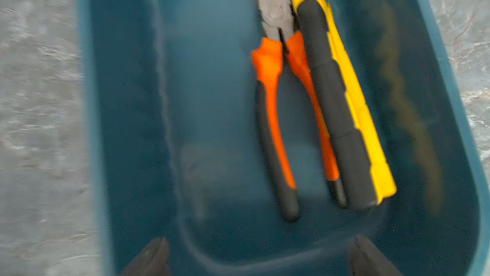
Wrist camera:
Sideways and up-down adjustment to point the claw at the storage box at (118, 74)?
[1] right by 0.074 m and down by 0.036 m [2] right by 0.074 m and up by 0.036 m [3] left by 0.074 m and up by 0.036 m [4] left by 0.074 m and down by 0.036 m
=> 3
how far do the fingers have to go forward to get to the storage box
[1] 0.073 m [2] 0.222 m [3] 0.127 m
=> 1
